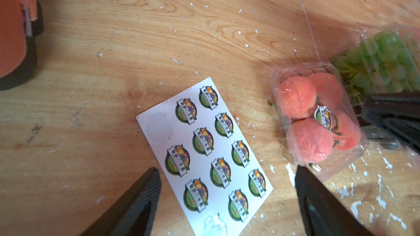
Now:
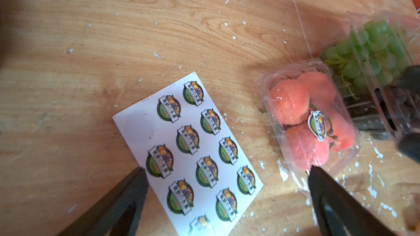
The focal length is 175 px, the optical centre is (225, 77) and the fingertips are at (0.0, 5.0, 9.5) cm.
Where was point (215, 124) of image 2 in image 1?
[228, 127]
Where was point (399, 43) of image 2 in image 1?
[409, 54]
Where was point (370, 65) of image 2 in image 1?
[380, 75]
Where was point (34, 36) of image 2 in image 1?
[70, 41]
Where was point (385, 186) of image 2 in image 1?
[394, 197]
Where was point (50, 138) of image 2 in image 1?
[82, 134]
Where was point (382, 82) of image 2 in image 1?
[391, 92]
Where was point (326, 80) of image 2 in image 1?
[335, 81]
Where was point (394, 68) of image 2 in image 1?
[404, 79]
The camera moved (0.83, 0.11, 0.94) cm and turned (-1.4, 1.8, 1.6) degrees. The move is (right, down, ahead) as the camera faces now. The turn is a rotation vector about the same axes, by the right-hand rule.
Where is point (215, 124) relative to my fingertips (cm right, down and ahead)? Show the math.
Match in image 1: (228, 127)
Lens distortion: small
With the camera's turn undone = (228, 127) rotated by (1.4, -1.8, -1.6) degrees = (224, 122)
Parallax in x = 224 - 215 = 9 px, too small to triangulate
Depth ≈ 16.1 cm
Right of the camera ≈ -1.0 cm
Down from the camera ≈ 4.1 cm
From the fingertips = (right, down, depth) - fingertips = (-1.0, 4.1, 16.1) - (0.0, 5.0, 9.5) = (-1.0, -0.9, 6.6) cm
If I closed now, would that point be between the fingertips? no
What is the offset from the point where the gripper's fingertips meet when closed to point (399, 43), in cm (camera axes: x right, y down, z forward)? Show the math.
Match in image 1: (409, 54)
Lens distortion: small
With the camera's turn undone = (409, 54) rotated by (1.4, -1.8, -1.6) degrees = (398, 46)
Parallax in y = 46 - 43 = 3 px, too small to triangulate
Depth ≈ 21.0 cm
Right of the camera ≈ 20.9 cm
Down from the camera ≈ -3.8 cm
From the fingertips = (right, down, depth) - fingertips = (20.9, -3.8, 21.0) - (0.0, 5.0, 9.5) = (20.9, -8.8, 11.5) cm
If I closed now, would that point be between the fingertips? no
